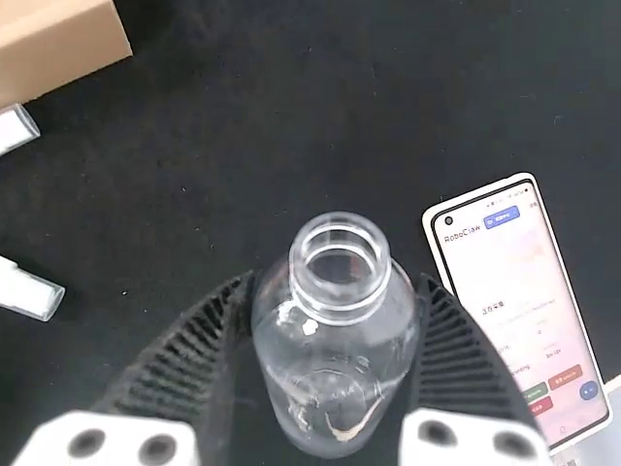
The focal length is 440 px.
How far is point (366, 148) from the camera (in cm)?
24.5
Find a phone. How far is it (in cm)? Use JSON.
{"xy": [490, 235], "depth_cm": 25.5}
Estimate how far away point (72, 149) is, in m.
0.218
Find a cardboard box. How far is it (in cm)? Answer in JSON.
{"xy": [54, 41], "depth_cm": 18.0}
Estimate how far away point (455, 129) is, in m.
0.256
